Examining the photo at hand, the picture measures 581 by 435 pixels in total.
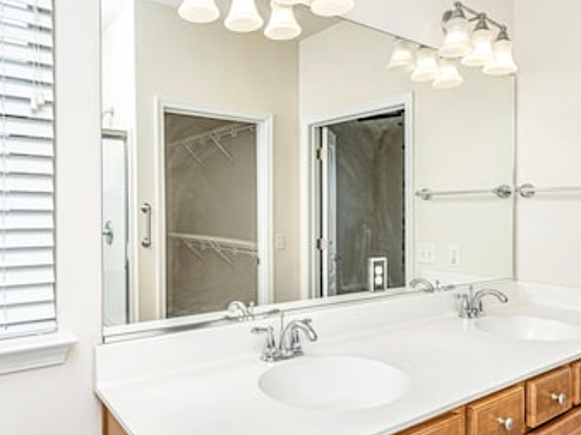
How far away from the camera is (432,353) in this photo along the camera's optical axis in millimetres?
1546

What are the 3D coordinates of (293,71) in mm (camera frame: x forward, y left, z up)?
(1647, 1, 501)

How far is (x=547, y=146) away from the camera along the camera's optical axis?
2.43 m

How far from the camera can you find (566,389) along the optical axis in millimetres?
1568

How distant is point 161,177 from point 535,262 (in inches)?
76.0

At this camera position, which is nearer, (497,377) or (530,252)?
(497,377)

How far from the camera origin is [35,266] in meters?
1.06

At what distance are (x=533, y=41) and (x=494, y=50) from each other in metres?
0.39

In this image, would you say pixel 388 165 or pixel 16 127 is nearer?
pixel 16 127

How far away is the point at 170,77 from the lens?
4.44ft

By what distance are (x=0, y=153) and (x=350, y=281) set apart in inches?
49.5

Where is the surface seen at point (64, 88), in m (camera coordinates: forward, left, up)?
(1.11, 0.57, 0.32)

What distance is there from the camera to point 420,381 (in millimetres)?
1287

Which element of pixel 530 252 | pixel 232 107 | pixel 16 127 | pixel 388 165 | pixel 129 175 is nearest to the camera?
pixel 16 127

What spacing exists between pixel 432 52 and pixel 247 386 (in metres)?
1.62

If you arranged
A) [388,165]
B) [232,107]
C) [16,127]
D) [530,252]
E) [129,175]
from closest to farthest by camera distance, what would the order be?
[16,127], [129,175], [232,107], [388,165], [530,252]

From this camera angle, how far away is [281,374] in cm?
134

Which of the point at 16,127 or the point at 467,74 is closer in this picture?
the point at 16,127

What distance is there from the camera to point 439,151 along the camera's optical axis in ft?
7.18

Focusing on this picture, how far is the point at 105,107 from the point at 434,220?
59.1 inches

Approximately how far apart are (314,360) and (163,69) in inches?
38.1

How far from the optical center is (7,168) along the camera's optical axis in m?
1.02

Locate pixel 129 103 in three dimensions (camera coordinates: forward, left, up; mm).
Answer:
(1254, 450, 314)
